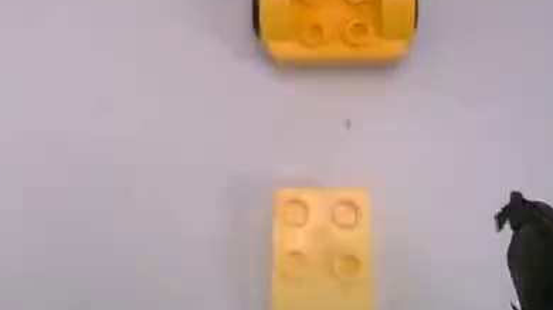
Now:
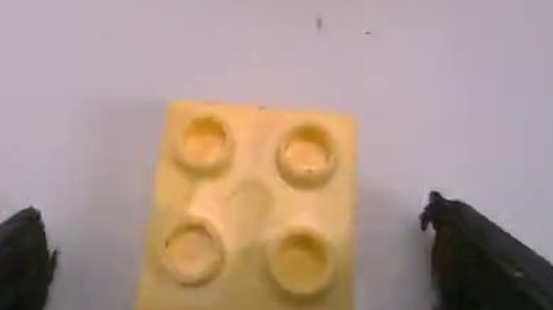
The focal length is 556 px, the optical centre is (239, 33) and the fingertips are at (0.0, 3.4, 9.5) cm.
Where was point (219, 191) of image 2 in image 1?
[304, 234]
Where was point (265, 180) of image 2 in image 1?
[326, 227]
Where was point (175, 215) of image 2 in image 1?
[285, 247]
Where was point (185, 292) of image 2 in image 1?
[294, 283]
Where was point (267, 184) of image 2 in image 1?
[327, 229]
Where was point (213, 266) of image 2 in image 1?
[306, 271]
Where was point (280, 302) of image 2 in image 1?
[339, 286]
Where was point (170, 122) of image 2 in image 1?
[277, 200]
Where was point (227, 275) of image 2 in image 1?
[313, 274]
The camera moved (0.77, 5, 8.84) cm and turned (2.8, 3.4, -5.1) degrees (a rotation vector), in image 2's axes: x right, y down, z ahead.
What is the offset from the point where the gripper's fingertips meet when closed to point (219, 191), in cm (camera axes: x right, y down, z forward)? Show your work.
Same point in image 1: (304, 234)
Lens distortion: small
Without the rotation = (304, 234) rotated by (-2.8, -3.4, 5.1) degrees = (252, 268)
Disparity in y = 268 − 191 = 77 px
Pixels from centre = 268 − 33 = 235 px
Depth = (focal length × move down − pixels from centre × move ahead) / disparity = (556 × 5 − 235 × 8.84) / 77 = (2780 − 2077.4) / 77 = 702.6 / 77 = 9.1 cm
Right of the camera = (x − centre x) × depth / focal length = (219 − 239) × 9.1 / 556 = -0.3 cm
Down from the camera = (y − centre y) × depth / focal length = (191 − 33) × 9.1 / 556 = 2.6 cm
Offset = (right, down, depth) − fingertips = (-0.3, 2.6, 9.1) − (0.0, 3.4, 9.5) = (-0.3, -0.8, -0.4) cm
Between the fingers? yes
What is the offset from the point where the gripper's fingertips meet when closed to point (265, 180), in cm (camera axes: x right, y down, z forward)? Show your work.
Same point in image 1: (326, 227)
Lens distortion: small
Without the rotation = (326, 227) rotated by (-2.8, -3.4, 5.1) degrees = (275, 262)
Disparity in y = 262 − 180 = 82 px
Pixels from centre = 262 − 33 = 229 px
Depth = (focal length × move down − pixels from centre × move ahead) / disparity = (556 × 5 − 229 × 8.84) / 82 = (2780 − 2024.36) / 82 = 755.64 / 82 = 9.2 cm
Right of the camera = (x − centre x) × depth / focal length = (265 − 239) × 9.2 / 556 = 0.4 cm
Down from the camera = (y − centre y) × depth / focal length = (180 − 33) × 9.2 / 556 = 2.4 cm
Offset = (right, down, depth) − fingertips = (0.4, 2.4, 9.2) − (0.0, 3.4, 9.5) = (0.4, -1.0, -0.3) cm
Between the fingers? yes
